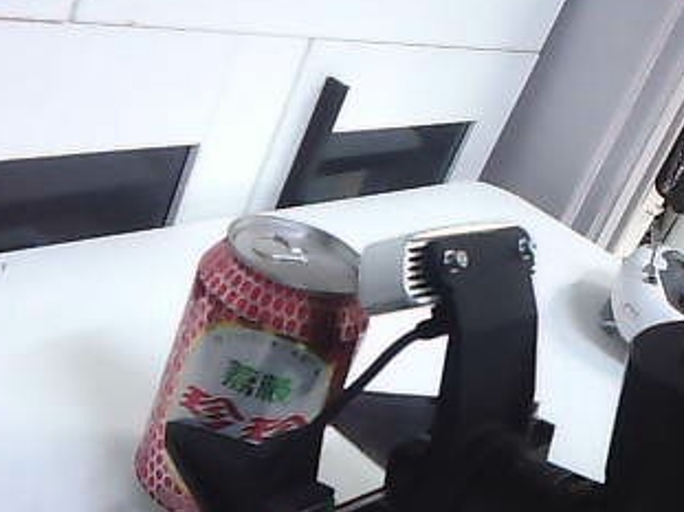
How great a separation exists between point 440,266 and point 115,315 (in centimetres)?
24.5

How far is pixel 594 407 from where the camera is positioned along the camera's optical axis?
615 millimetres

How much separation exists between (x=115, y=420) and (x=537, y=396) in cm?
27.7

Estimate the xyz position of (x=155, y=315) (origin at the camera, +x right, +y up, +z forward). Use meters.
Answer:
(-0.094, -0.031, 0.517)

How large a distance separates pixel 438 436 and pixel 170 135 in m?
0.327

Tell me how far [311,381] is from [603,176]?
27.28 inches

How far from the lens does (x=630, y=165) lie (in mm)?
952

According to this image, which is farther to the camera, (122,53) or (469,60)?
(469,60)

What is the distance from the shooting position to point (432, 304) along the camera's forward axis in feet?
1.010

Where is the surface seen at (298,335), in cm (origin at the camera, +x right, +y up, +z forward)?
(-1.4, -2.6, 32.9)

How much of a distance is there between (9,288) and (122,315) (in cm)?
5.1

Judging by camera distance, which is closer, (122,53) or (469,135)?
(122,53)

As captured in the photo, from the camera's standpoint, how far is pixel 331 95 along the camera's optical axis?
0.695 m

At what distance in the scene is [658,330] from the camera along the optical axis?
279 millimetres

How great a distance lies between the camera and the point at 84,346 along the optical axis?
47.1 cm

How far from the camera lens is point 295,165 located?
71.6 cm

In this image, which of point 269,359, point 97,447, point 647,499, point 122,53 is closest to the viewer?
point 647,499

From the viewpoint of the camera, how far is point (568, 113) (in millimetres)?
956

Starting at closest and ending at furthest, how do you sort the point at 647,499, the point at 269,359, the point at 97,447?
the point at 647,499, the point at 269,359, the point at 97,447

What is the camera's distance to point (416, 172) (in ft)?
2.951

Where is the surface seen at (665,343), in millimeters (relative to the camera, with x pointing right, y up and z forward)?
(89, -24, 268)

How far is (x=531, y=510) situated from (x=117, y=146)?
0.347 meters
